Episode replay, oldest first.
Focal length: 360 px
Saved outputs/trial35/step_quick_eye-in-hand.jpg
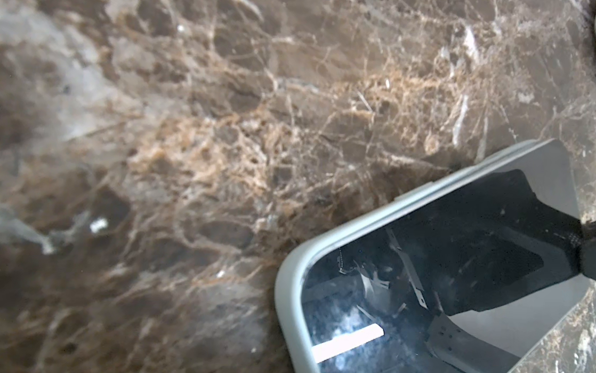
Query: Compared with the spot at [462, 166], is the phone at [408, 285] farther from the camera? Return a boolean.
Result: False
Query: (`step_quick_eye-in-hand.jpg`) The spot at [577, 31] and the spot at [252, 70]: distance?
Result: The straight-line distance between the spot at [577, 31] and the spot at [252, 70] is 226 mm.
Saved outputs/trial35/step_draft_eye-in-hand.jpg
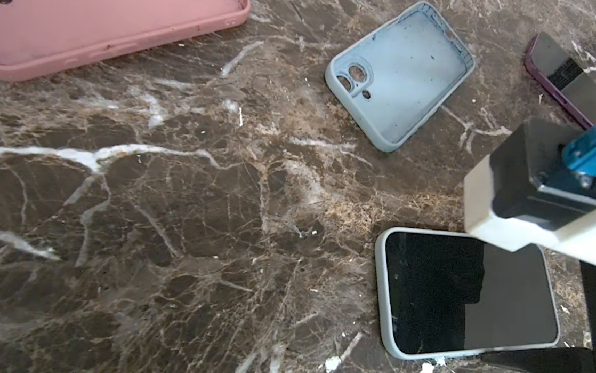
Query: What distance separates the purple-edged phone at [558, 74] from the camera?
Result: In camera coordinates, the purple-edged phone at [558, 74] has a depth of 366 mm.
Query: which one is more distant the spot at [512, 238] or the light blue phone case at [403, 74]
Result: As for the spot at [512, 238] and the light blue phone case at [403, 74], the farther away is the light blue phone case at [403, 74].
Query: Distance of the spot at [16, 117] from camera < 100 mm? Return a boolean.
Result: False
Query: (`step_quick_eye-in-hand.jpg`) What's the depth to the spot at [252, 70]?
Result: Relative to the camera, the spot at [252, 70] sits at a depth of 102 mm.
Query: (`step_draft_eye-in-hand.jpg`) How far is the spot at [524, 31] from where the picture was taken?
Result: The distance between the lens and the spot at [524, 31] is 388 mm.
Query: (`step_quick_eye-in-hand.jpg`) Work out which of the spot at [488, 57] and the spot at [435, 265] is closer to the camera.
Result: When the spot at [488, 57] and the spot at [435, 265] are compared by distance to the camera, the closer is the spot at [435, 265].
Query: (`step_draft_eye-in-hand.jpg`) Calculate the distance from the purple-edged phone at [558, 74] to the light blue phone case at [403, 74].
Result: The straight-line distance between the purple-edged phone at [558, 74] and the light blue phone case at [403, 74] is 210 mm.
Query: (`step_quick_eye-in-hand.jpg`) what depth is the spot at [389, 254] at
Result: The image puts the spot at [389, 254] at a depth of 105 mm.
